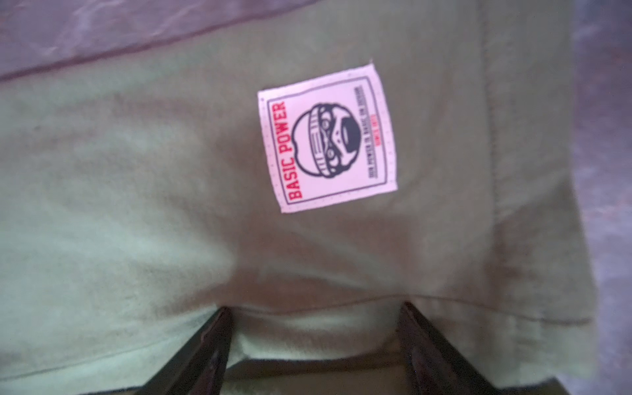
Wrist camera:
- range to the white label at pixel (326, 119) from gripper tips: 78 mm
